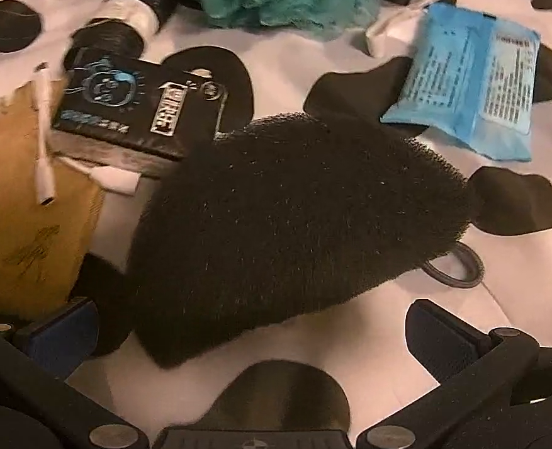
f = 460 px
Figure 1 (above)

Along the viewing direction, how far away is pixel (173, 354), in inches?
6.8 in

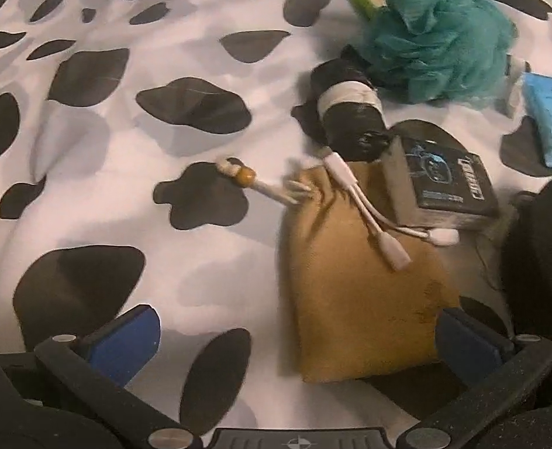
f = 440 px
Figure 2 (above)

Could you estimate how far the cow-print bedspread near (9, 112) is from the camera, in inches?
11.6 in

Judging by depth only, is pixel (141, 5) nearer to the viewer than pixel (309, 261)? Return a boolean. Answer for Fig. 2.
False

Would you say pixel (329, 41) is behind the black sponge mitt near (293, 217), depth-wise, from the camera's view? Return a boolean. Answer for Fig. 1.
True

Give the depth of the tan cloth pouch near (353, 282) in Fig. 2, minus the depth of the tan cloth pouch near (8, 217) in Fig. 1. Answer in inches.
1.4 in

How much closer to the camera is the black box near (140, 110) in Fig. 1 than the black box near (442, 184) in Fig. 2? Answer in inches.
1.5 in

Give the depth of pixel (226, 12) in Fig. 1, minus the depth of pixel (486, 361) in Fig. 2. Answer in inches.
6.0 in

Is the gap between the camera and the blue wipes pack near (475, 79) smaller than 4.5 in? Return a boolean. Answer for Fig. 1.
False

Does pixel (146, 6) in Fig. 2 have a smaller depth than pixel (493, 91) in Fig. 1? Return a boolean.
False

